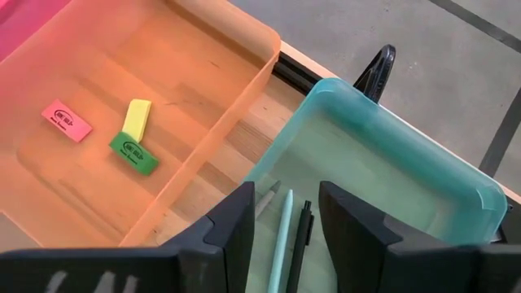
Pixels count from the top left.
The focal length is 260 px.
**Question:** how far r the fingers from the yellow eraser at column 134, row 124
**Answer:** 22.7 centimeters

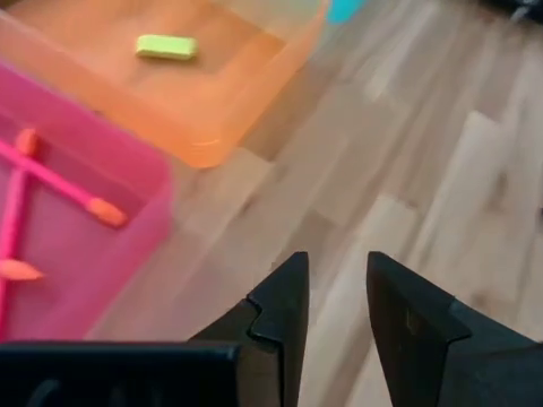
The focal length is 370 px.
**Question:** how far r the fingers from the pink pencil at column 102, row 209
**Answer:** 20.8 centimeters

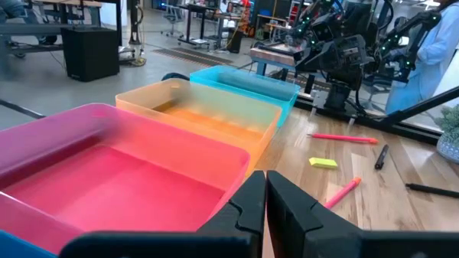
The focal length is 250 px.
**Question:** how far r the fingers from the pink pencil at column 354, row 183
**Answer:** 34.5 centimeters

